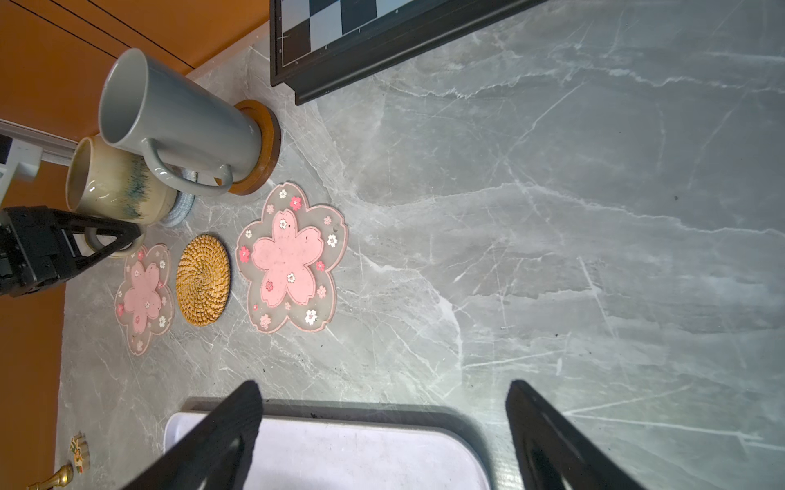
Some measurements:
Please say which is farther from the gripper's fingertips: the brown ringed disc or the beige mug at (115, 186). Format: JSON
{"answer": "beige mug"}
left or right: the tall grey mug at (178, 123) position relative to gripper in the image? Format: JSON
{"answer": "left"}
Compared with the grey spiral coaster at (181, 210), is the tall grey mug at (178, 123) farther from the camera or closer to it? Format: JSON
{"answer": "closer"}
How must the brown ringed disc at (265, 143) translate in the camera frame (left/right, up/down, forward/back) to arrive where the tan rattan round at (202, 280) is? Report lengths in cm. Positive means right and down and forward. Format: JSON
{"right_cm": -9.3, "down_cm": 15.1, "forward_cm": 3.2}
